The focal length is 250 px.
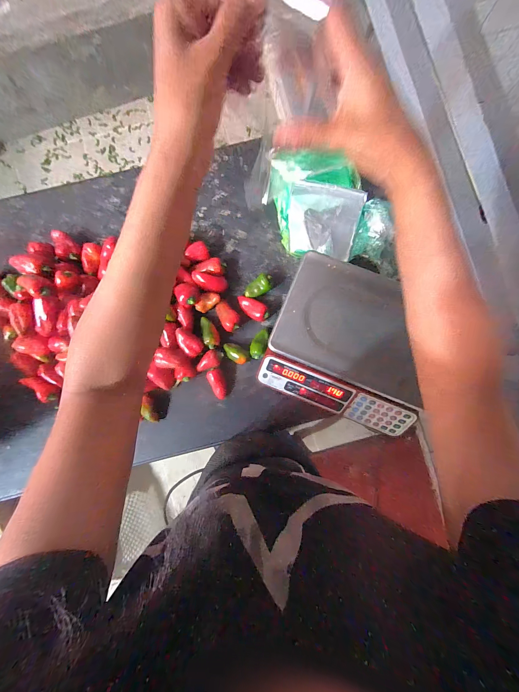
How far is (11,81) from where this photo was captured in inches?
48.11

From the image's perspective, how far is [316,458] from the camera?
96.6 centimetres

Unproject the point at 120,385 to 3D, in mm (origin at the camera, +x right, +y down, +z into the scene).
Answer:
(-138, 39, 249)

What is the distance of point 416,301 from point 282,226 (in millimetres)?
460

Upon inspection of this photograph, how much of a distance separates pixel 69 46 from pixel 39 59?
0.530ft

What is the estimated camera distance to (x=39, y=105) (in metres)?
1.32

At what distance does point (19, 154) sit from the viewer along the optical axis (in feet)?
4.70

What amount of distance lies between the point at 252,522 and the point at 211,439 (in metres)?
0.40

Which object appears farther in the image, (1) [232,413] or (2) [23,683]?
(1) [232,413]

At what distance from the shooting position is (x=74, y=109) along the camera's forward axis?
1.40 meters

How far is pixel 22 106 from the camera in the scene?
1303mm

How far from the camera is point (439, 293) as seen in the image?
9.46 inches

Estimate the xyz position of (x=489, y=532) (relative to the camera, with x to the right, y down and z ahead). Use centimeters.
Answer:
(17.7, 14.4, 19.4)

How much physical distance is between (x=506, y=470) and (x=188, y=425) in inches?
22.74

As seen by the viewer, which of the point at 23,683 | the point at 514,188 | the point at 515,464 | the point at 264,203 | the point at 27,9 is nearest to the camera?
the point at 23,683

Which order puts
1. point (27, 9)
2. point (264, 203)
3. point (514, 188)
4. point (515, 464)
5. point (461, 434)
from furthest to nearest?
point (27, 9) > point (264, 203) > point (514, 188) > point (461, 434) > point (515, 464)

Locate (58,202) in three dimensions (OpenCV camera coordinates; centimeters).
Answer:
(-52.6, -37.6, 65.8)

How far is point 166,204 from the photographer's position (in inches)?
8.05

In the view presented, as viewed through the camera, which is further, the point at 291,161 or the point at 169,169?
the point at 291,161

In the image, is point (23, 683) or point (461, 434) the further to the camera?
point (461, 434)

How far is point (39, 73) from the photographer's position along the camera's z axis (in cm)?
122.8

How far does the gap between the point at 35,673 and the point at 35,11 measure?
2225 mm

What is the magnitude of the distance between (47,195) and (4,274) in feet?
0.75
